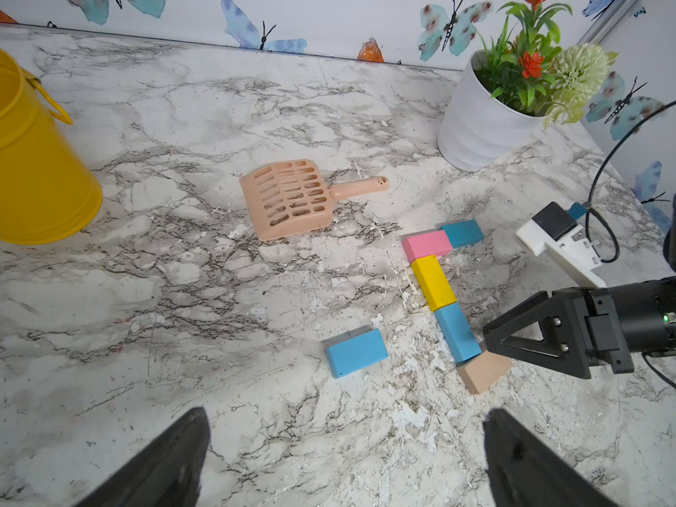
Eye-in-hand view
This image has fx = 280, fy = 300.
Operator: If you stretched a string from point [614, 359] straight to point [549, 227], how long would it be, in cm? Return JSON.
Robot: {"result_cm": 11.2}
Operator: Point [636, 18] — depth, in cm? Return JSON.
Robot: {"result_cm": 58.4}
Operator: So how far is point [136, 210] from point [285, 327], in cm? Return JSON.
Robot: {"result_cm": 19.5}
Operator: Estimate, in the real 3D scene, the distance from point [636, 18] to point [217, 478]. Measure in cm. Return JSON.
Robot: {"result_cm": 101.9}
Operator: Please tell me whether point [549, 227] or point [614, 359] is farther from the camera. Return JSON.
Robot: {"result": "point [549, 227]"}
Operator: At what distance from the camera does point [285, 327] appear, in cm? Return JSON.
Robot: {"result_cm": 28.8}
